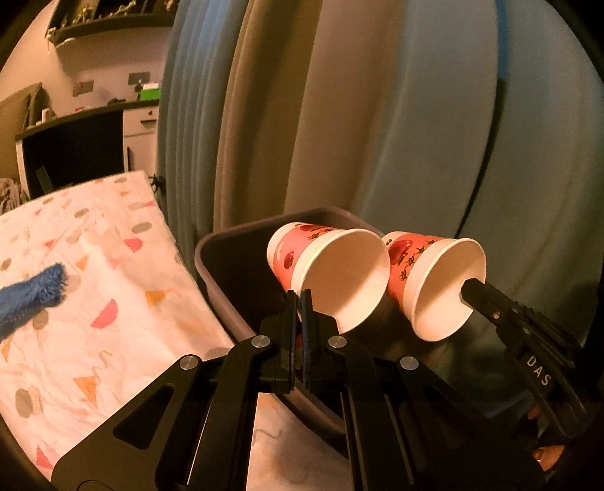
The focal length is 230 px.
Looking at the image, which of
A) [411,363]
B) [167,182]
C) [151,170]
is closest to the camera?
[411,363]

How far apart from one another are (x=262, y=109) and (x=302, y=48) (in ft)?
0.413

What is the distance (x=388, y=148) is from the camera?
0.880 feet

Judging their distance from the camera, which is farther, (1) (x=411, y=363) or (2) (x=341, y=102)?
(2) (x=341, y=102)

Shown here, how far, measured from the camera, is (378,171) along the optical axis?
29.0cm

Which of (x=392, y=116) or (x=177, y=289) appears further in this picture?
(x=392, y=116)

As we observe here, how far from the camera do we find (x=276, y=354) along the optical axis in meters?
0.075

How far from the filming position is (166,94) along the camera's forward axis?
768mm

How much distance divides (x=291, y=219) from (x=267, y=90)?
213 millimetres

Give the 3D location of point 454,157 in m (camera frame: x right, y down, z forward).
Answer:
(0.174, -0.094, 0.205)

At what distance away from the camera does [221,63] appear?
330mm

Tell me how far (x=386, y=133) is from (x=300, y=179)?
0.479 ft

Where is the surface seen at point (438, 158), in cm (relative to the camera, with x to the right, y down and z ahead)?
(15.9, -9.6, 22.0)

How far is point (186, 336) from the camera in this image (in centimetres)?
16.3

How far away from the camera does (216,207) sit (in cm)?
45.6

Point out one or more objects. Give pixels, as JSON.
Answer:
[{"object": "blue cloth", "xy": [30, 297]}, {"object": "grey bin", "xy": [205, 260]}, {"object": "patterned sheet", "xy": [94, 264]}]

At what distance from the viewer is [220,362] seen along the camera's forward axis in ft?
0.232

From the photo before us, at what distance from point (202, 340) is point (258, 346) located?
120mm
